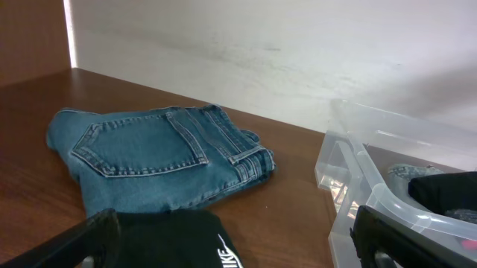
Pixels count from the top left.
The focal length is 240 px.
Q1. Which of the black garment at (444, 192) or the jeans at (159, 160) is nearest the gripper's fingertips?
[A] the black garment [B] the jeans
A1. [B] the jeans

